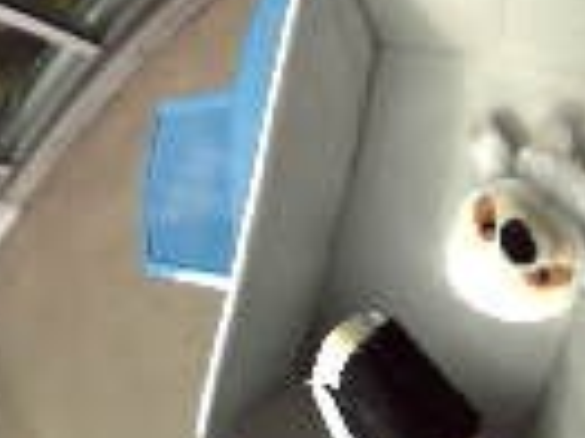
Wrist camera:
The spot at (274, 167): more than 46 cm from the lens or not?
No.
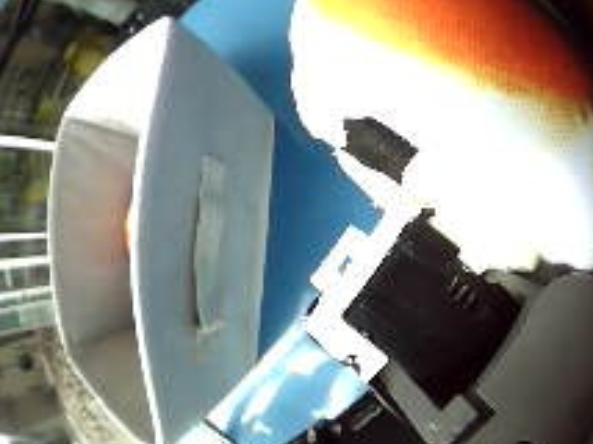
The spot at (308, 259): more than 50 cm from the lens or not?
No.
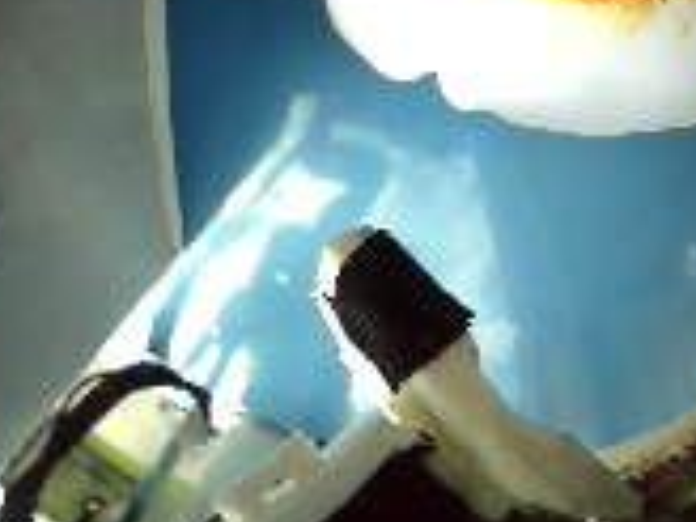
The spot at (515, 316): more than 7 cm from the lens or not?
Yes.
